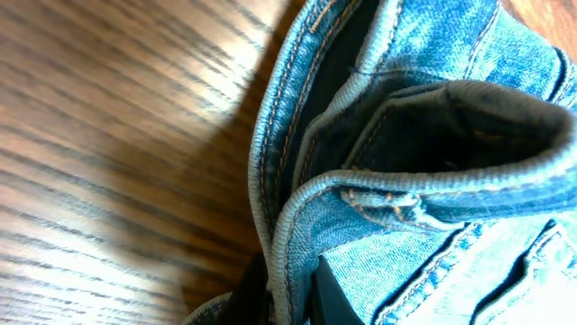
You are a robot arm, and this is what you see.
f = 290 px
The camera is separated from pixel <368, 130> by ten centimetres.
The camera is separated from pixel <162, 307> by ten centimetres.
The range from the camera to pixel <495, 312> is seventeen centimetres.
